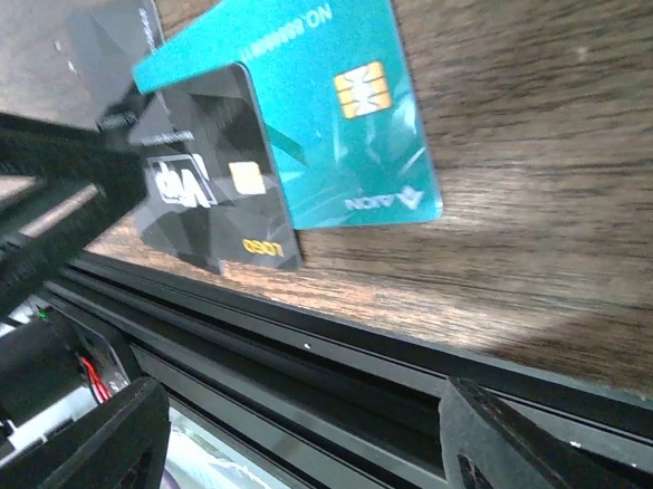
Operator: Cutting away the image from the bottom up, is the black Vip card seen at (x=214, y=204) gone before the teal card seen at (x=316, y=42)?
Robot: Yes.
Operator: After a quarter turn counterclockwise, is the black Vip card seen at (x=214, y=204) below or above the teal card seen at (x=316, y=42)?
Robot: Below.
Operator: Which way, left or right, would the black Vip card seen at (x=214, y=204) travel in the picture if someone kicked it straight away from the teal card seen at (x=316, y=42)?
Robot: Left.
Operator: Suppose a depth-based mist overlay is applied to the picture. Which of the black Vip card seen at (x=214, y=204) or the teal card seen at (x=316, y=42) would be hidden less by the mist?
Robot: The teal card.
